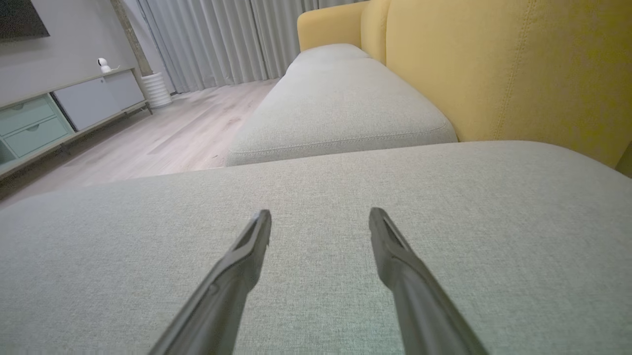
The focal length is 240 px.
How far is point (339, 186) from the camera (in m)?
0.297
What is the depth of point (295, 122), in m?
0.604
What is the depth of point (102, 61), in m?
2.217
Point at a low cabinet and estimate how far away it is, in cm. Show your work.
Pixel: (49, 118)
Edges: (50, 90), (73, 139)
Span in the image = sqrt((73 - 50)^2 + (139 - 90)^2) = 54 px
True span: about 36.7 cm
Depth = focal length * true span / span in the image = 240 * 36.7 / 54 = 163.1 cm
